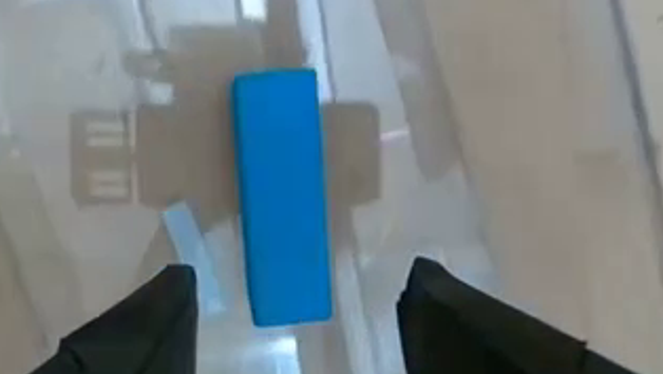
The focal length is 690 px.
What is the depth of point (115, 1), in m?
0.206
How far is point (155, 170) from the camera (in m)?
0.214
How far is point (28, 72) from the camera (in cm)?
20.8
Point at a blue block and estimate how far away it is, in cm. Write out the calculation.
Location: (273, 98)
Endpoints: (272, 73), (294, 321)
Size in the image = √((294 - 272)² + (321 - 73)²) = 249 px
True size ≈ 7.1 cm
Depth = focal length · true size / size in the image = 690 · 7.1 / 249 = 19.7 cm
